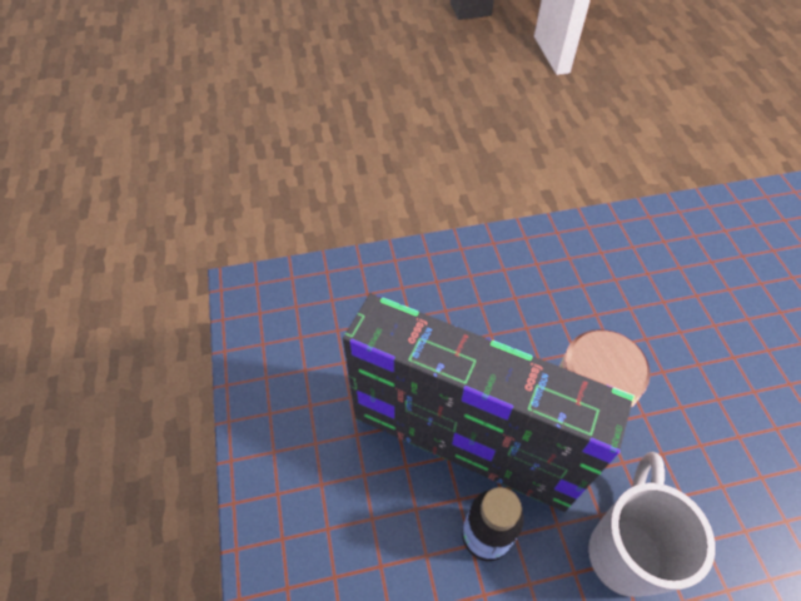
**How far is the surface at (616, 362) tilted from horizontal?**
0 degrees

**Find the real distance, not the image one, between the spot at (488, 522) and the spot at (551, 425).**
97 millimetres

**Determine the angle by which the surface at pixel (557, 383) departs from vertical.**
90 degrees

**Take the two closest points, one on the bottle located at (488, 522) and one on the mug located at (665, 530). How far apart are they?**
66 millimetres

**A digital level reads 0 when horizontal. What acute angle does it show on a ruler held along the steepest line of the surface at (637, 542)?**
0 degrees

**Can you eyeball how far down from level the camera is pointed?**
56 degrees

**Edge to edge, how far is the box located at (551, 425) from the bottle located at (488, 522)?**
28 millimetres

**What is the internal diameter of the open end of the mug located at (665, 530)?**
69 millimetres

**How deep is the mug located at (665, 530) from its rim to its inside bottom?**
87 millimetres

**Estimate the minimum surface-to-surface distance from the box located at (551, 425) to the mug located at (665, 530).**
24 millimetres

